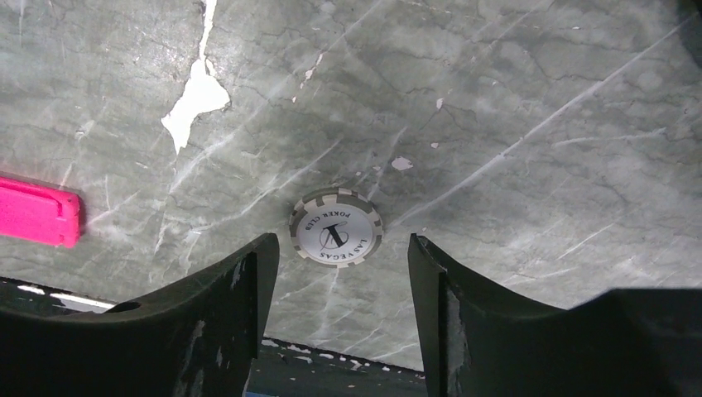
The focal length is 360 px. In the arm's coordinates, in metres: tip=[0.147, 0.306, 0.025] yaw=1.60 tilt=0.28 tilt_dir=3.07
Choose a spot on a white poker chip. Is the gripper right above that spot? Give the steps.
White poker chip: pixel (334, 218)
Going straight down, the gripper lands at: (343, 227)
Error right in the picture: about -0.004 m
Error up in the picture: about 0.004 m
Picture right, in the arm's axes = (cos(yaw), sin(yaw)) = (cos(1.60), sin(1.60)) = (-0.029, 1.000)
Picture up, in the arm's axes = (-sin(yaw), cos(yaw)) = (-1.000, -0.029)
Move = error right * picture right + error up * picture up = -0.004 * (-0.029, 1.000) + 0.004 * (-1.000, -0.029) = (-0.004, -0.004) m
New position = tip + move = (0.147, 0.306) + (-0.004, -0.004) = (0.143, 0.302) m
Distance to move = sqrt((-0.004)^2 + (-0.004)^2) = 0.006 m
Lined up (within 0.02 m)? 0.006 < 0.02, so yes
